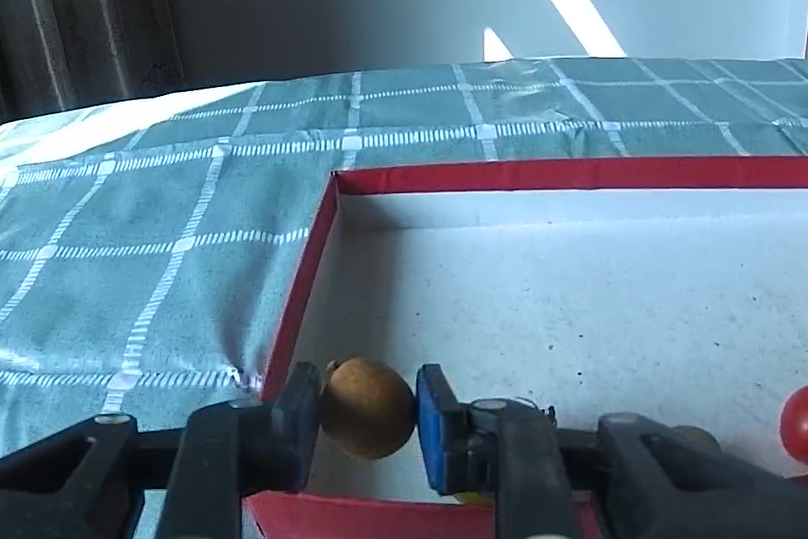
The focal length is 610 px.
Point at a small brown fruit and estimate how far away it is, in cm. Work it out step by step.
Position in the image: (368, 406)
Opposite edges: (354, 456), (381, 364)
Size in the image = √((381 − 354)² + (456 − 364)²) = 96 px
Actual size ≈ 2.3 cm
Depth = focal length × actual size / size in the image = 610 × 2.3 / 96 = 14.6 cm
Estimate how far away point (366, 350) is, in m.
0.24
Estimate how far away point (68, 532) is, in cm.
6.0
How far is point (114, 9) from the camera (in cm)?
103.5
